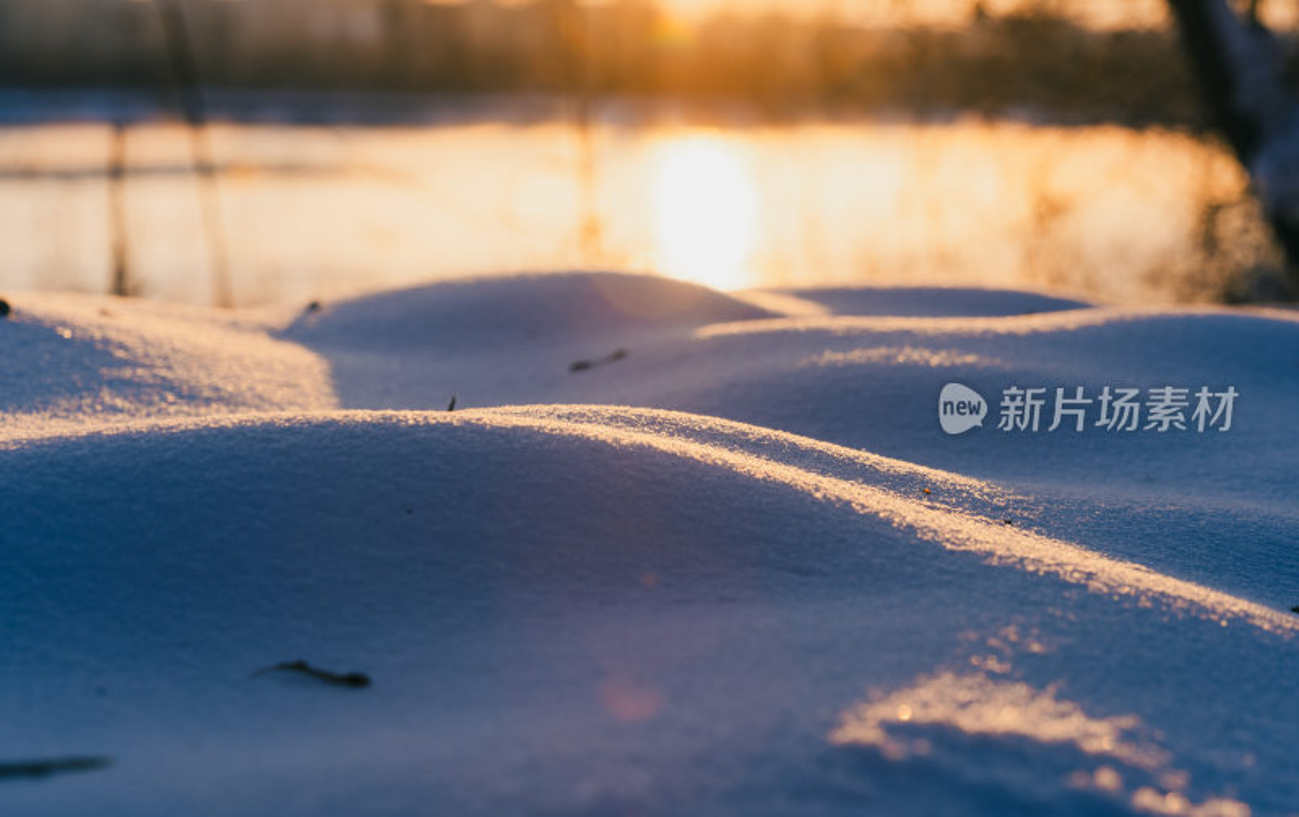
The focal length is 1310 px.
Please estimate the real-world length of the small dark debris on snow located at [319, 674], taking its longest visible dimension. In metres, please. Looks like 0.045 m.
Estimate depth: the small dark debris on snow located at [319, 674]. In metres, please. About 0.512 m.
